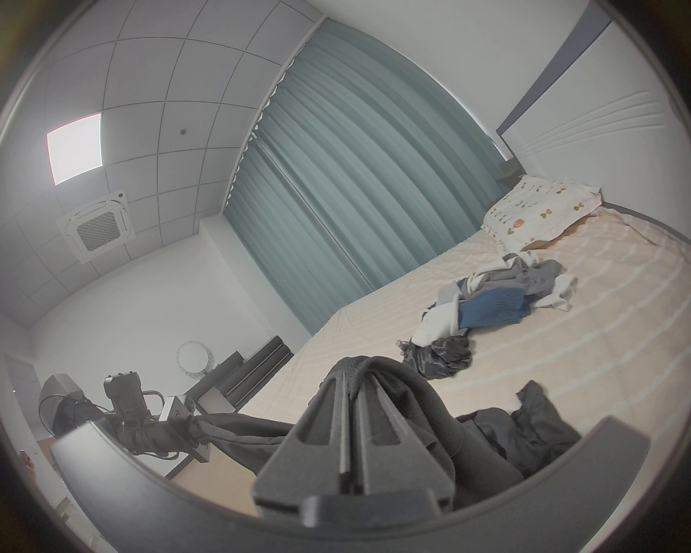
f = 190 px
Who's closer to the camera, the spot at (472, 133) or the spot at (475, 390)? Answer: the spot at (475, 390)
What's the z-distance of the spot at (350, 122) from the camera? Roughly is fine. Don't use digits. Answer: one hundred forty-one centimetres
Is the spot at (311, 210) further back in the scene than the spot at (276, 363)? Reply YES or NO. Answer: NO
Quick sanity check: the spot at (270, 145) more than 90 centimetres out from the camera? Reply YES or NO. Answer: YES
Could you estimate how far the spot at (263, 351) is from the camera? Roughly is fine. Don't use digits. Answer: two hundred fifty-seven centimetres
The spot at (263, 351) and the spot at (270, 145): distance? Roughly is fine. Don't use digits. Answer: two hundred eighty-three centimetres
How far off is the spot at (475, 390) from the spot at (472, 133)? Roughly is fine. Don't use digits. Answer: one hundred sixty-six centimetres
